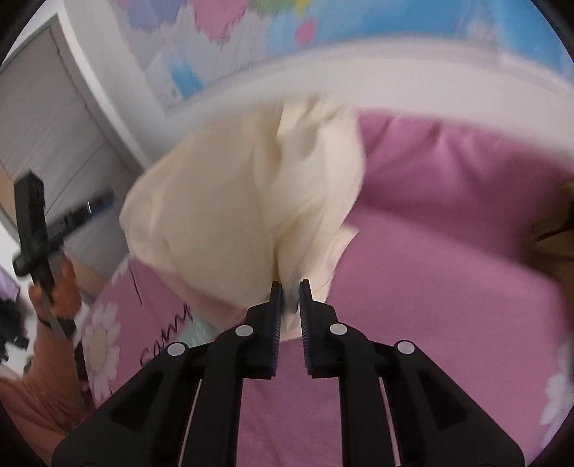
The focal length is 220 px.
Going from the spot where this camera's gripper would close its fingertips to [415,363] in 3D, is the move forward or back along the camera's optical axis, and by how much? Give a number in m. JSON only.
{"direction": "back", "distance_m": 0.072}

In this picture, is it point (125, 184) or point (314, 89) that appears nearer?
point (314, 89)

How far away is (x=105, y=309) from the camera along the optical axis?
0.947 feet

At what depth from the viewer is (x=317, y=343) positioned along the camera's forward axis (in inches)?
3.01

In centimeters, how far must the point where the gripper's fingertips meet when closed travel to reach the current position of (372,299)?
9.8

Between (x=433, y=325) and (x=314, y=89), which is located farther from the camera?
(x=314, y=89)

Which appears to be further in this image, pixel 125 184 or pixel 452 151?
pixel 125 184

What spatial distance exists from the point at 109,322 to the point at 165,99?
1.691ft

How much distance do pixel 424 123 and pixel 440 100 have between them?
1.39 inches

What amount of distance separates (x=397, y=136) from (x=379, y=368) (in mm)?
242

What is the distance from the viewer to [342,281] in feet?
0.694

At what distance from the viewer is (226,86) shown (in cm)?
31.0

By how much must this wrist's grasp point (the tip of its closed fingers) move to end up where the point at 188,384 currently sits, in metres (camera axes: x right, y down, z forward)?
(-0.035, 0.014, -0.072)

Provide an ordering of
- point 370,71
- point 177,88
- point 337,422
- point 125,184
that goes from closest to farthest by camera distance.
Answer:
point 337,422
point 370,71
point 177,88
point 125,184

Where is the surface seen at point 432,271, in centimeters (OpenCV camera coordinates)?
(13.9, 3.5, 17.9)

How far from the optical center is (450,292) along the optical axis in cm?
15.8

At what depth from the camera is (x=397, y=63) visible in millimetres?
150

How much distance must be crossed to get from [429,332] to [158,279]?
0.347 metres

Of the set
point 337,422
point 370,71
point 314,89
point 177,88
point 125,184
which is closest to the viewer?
point 337,422

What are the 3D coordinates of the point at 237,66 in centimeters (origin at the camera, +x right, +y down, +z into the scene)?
(-7.9, -26.1, 26.4)

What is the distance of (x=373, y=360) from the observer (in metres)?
0.062

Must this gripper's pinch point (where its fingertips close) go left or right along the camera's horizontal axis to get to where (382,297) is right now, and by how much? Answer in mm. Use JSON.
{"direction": "right", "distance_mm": 85}

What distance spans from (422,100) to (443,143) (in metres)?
0.052

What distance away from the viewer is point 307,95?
25.2 cm

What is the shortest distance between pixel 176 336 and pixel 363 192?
29.6 centimetres

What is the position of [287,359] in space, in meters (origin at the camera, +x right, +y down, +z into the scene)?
(0.000, 0.109, 0.173)

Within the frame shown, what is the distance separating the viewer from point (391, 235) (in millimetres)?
224
